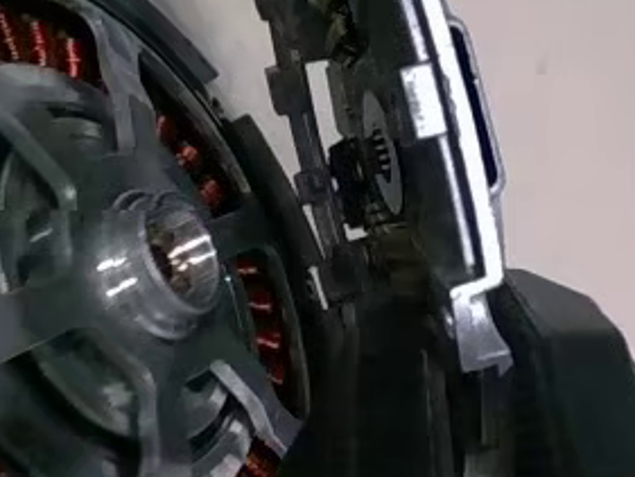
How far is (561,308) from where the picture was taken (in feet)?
0.27

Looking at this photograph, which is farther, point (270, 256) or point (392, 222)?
point (270, 256)

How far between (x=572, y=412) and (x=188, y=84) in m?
0.10

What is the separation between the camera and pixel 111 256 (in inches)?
4.68

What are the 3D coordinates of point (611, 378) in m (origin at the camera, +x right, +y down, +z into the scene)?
(0.024, 0.011, 0.071)

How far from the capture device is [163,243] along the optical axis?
0.13m

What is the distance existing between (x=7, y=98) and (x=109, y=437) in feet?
0.15

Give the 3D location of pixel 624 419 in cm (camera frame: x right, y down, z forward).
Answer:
(2.4, 1.4, 6.7)

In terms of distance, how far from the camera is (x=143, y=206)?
0.13 m

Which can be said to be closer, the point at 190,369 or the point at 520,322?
the point at 520,322

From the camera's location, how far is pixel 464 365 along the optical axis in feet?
0.26

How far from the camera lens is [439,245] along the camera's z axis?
3.30 inches

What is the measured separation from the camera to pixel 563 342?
7.4 centimetres

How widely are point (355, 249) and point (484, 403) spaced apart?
3.1 cm

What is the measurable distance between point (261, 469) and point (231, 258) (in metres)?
0.03

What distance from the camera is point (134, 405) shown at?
11.6 centimetres

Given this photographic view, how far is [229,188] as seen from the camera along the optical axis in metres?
0.15

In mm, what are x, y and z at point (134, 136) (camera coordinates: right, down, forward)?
(-27, -15, 134)

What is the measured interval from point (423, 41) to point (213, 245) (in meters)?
0.06
